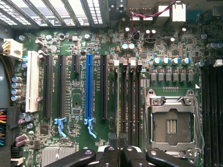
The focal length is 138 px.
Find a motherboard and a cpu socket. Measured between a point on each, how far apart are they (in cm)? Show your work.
Motherboard: pixel (76, 104), depth ≈ 20.0 cm
Cpu socket: pixel (172, 121), depth ≈ 19.2 cm
Difference across the image ≈ 14.0 cm
Depth difference = 20.0 - 19.2 = 0.8 cm
Straight-line distance = √(difference across the image² + depth difference²) = √(14.0² + 0.8²) = 14.0 cm
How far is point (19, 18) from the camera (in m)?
0.180
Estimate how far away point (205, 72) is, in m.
0.195
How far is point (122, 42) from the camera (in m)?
0.203
